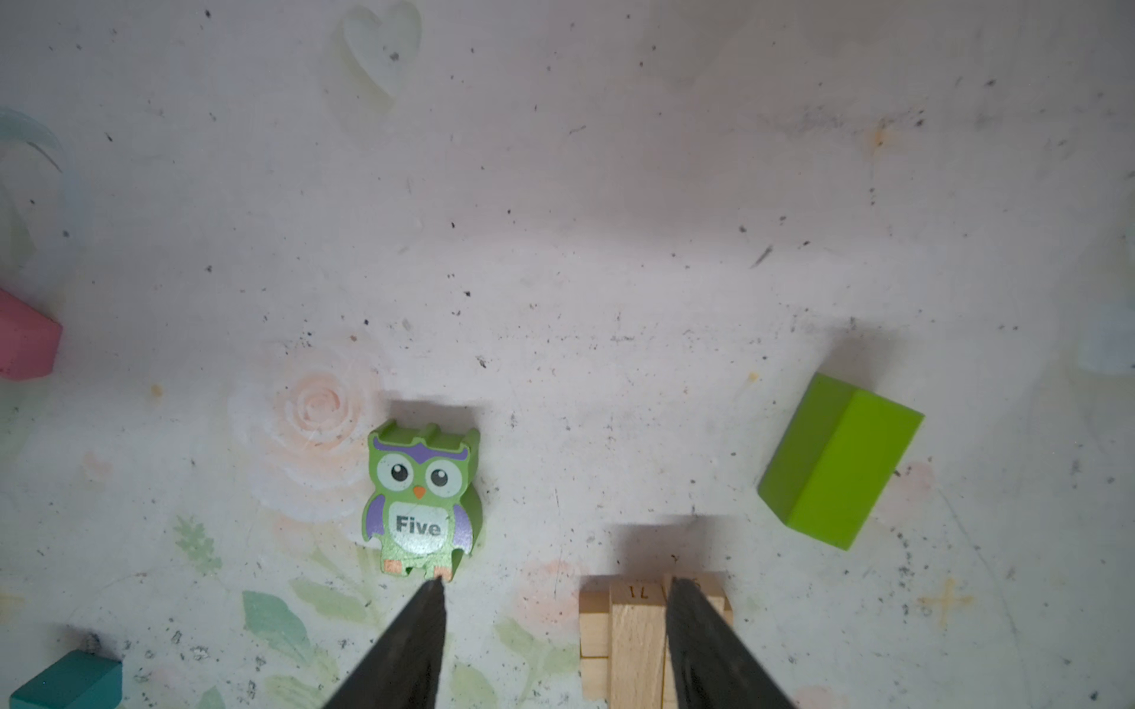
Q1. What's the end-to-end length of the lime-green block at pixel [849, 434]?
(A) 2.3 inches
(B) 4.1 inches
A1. A

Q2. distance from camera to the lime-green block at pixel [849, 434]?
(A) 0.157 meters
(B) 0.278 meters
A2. A

